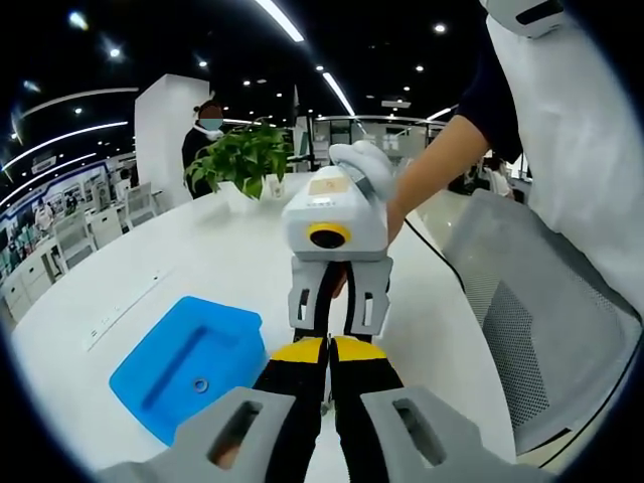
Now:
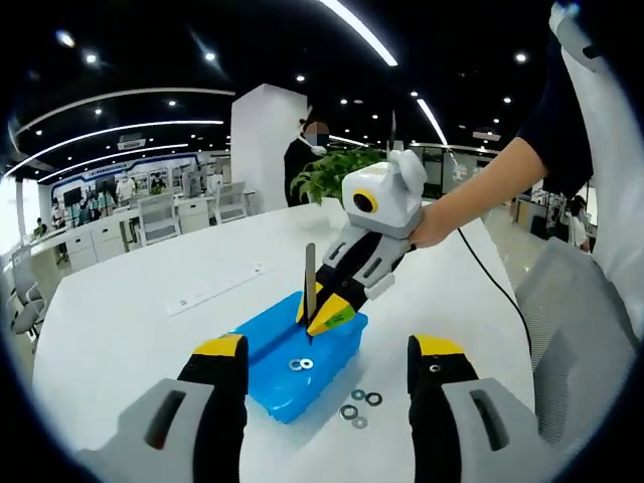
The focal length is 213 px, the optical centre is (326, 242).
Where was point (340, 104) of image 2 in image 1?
[243, 86]
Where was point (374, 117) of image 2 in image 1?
[279, 95]
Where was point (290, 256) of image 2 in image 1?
[187, 253]
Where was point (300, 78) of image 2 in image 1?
[203, 64]
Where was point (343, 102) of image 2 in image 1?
[246, 83]
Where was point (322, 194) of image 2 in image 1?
[216, 179]
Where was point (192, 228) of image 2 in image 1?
[107, 244]
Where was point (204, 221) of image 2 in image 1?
[117, 233]
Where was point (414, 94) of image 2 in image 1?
[319, 68]
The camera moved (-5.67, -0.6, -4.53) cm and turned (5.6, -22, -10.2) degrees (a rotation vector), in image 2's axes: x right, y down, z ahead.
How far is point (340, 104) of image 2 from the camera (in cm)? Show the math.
Same point in image 1: (243, 86)
Lens distortion: too large to triangulate
Estimated depth ≈ 387.0 cm
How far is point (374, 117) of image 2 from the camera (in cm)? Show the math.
Same point in image 1: (279, 95)
Lens distortion: too large to triangulate
Estimated depth ≈ 437.2 cm
